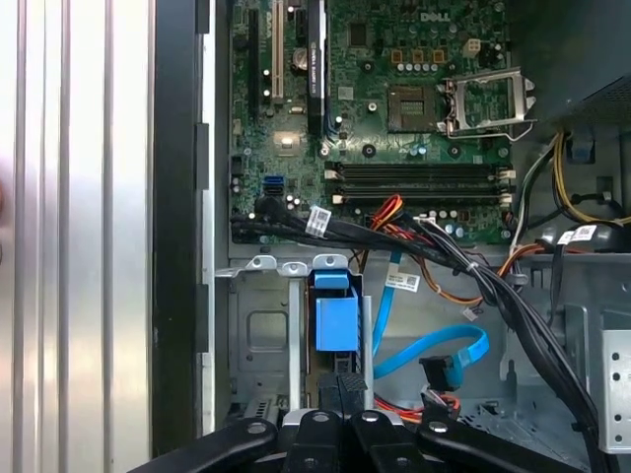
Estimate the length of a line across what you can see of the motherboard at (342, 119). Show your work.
Physical size ≈ 23.5 cm
Edges: (231, 118), (511, 123)
Size in the image = √((511 - 231)² + (123 - 118)²) = 280 px
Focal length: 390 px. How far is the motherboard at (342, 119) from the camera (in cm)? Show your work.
Distance from the camera = focal length · physical size / size in the image = 390 · 23.5 / 280 = 32.7 cm
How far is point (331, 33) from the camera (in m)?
0.346
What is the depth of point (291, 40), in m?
0.342
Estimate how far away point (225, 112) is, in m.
0.330
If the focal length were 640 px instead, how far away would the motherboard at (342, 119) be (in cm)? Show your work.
Distance from the camera = focal length · physical size / size in the image = 640 · 23.5 / 280 = 53.7 cm
